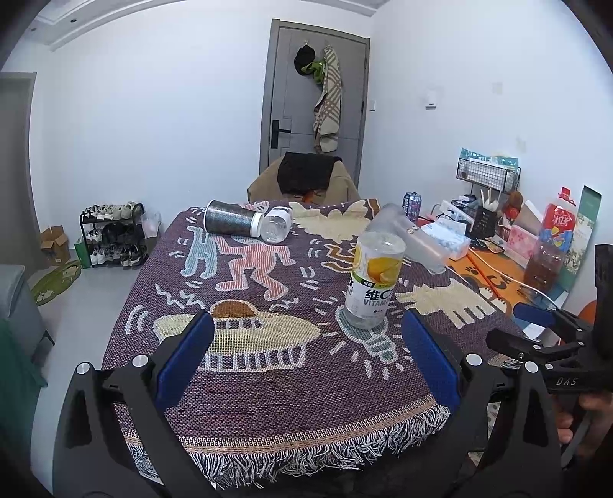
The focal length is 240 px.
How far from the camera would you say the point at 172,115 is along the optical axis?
1432mm

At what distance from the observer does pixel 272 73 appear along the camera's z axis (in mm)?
1499

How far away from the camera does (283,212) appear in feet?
1.883

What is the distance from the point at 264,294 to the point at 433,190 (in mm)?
1242

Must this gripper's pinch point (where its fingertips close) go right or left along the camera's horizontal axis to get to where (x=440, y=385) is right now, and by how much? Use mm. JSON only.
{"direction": "right", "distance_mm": 51}

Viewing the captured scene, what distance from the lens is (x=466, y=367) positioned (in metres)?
0.061

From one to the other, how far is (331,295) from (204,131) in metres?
1.755

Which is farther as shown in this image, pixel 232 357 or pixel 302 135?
pixel 302 135

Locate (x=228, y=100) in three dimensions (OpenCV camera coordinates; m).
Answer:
(-0.612, -1.134, 1.525)

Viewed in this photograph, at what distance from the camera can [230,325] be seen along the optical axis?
30.6cm

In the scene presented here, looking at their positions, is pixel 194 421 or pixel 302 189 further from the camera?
pixel 302 189

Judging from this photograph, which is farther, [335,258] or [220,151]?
[220,151]

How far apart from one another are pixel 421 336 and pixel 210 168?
1.946 metres

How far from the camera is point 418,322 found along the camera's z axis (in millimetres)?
96

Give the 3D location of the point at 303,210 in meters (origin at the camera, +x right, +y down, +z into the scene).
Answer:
(-0.011, -0.111, 0.739)

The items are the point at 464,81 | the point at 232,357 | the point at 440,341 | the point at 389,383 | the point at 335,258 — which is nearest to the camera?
the point at 440,341

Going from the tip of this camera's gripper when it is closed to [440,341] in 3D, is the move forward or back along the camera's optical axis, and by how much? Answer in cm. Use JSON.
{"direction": "back", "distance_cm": 5.1}

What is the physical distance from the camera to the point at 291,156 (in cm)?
123.9

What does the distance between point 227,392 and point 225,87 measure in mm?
1959

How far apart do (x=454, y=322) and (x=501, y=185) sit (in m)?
0.672

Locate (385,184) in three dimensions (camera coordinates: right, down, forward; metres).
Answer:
(0.607, -0.468, 1.692)

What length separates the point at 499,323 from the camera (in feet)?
1.023

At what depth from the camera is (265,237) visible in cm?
55.2

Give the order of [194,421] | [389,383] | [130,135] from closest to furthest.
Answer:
[194,421] → [389,383] → [130,135]

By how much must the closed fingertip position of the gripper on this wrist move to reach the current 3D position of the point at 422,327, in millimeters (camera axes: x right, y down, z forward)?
(52, 2, -38)

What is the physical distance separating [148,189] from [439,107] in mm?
2200

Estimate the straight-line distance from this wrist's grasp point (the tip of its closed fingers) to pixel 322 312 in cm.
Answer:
23.1
